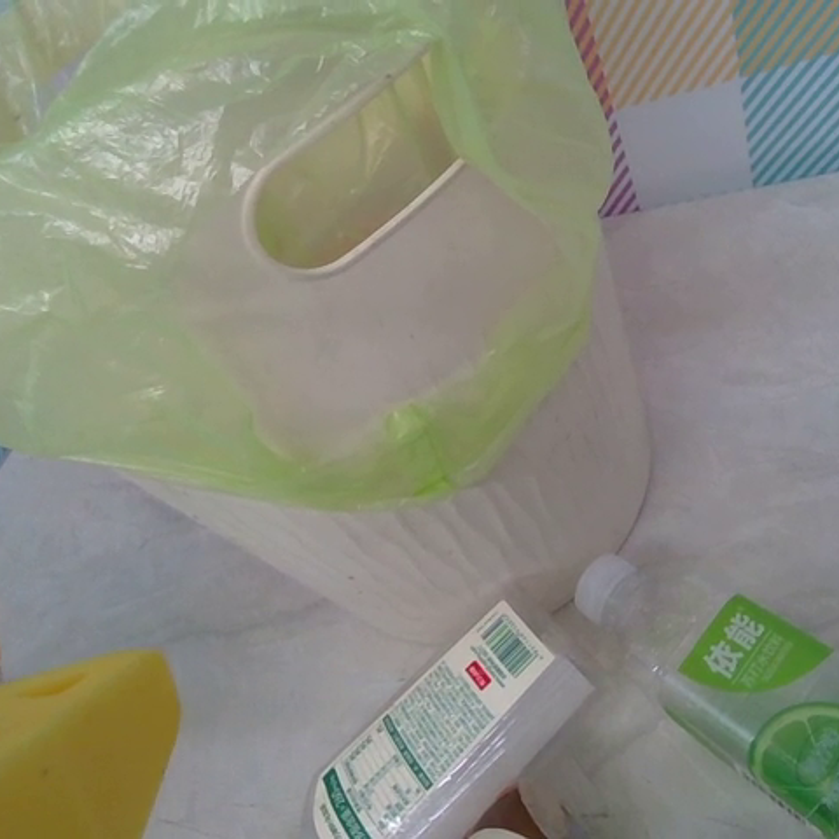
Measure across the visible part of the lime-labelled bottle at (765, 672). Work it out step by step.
Physical span ≈ 5.6 cm
Edges: (707, 745), (800, 629)
Span in pixels = √((800 - 707)² + (745 - 629)²) = 149 px
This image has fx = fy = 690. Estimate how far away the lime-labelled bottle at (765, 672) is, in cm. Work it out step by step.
Depth = focal length × physical span / span in pixels = 690 × 5.6 / 149 = 25.9 cm
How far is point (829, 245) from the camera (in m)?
0.447
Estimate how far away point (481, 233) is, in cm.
19.2
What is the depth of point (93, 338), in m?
0.154
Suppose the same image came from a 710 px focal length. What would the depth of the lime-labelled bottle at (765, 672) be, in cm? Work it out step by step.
Depth = focal length × physical span / span in pixels = 710 × 5.6 / 149 = 26.7 cm
